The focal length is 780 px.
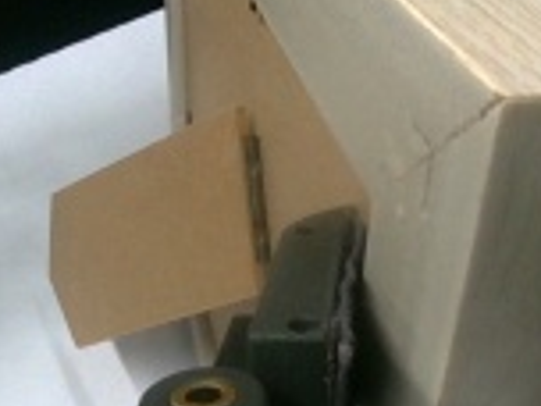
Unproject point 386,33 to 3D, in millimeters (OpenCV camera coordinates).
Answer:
(13, -18, 85)

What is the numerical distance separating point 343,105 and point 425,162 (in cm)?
2.5

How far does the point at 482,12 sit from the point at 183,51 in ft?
0.69

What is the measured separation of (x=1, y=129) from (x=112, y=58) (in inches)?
3.58

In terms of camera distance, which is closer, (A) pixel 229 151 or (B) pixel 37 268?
(A) pixel 229 151

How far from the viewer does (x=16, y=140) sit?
49.6cm

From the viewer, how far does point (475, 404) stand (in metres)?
0.08

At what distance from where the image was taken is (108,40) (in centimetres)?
58.0

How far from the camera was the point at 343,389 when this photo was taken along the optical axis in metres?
0.08

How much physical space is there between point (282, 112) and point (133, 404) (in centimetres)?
19.6

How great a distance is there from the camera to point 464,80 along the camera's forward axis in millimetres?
68

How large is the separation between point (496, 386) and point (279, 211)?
93 mm

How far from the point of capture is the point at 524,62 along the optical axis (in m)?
0.07

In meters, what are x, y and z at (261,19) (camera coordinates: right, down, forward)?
(-0.001, -0.039, 0.169)

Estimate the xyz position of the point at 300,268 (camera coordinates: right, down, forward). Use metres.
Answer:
(0.004, 0.007, 0.087)

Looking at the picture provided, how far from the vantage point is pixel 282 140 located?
0.508ft

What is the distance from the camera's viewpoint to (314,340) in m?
0.07

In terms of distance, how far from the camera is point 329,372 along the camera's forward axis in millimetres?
74

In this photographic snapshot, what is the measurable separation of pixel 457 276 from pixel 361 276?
0.96 inches
